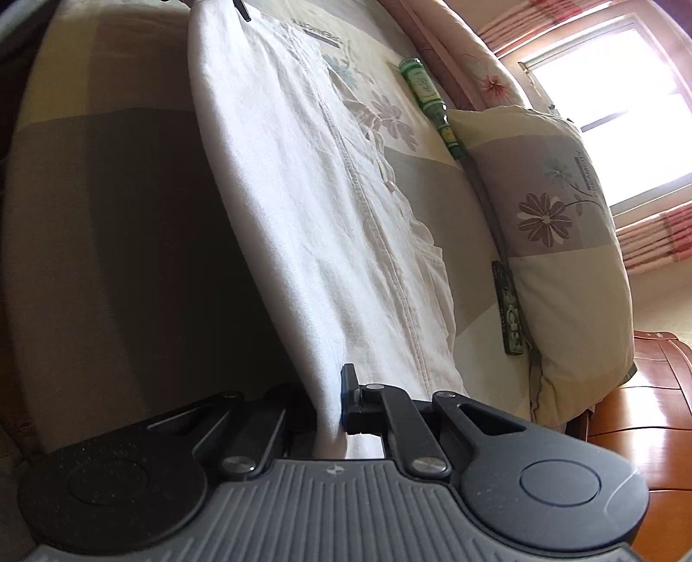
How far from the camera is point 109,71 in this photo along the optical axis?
0.143m

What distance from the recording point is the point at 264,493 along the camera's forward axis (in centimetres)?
5.1

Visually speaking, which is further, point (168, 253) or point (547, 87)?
point (547, 87)

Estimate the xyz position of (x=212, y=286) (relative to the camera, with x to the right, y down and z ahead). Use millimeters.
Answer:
(-66, -6, 167)

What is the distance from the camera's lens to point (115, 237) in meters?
0.134

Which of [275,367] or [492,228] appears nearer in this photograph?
[275,367]

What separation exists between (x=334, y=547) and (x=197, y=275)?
15.2cm

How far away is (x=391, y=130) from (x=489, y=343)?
32.5 cm

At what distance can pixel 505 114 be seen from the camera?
0.527 metres

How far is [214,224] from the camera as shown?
17.8 cm

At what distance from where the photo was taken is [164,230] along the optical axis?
6.10 inches

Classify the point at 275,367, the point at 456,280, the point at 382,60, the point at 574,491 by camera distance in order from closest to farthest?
the point at 574,491
the point at 275,367
the point at 456,280
the point at 382,60

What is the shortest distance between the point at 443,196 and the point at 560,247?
25.1cm

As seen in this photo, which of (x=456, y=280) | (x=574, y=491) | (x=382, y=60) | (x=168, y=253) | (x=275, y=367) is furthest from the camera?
(x=382, y=60)

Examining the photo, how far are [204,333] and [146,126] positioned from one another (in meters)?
0.138

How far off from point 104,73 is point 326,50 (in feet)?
1.106

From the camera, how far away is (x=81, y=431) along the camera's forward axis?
0.327 feet

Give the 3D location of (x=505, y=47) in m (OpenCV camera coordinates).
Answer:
(1.312, -1.914, 1.645)

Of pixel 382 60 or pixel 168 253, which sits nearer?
pixel 168 253

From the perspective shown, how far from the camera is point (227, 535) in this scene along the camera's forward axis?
39mm

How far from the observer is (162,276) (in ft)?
0.486

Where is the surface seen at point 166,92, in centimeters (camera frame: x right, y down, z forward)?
(-12.1, -14.7, 17.4)

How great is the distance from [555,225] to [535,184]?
3.34 inches
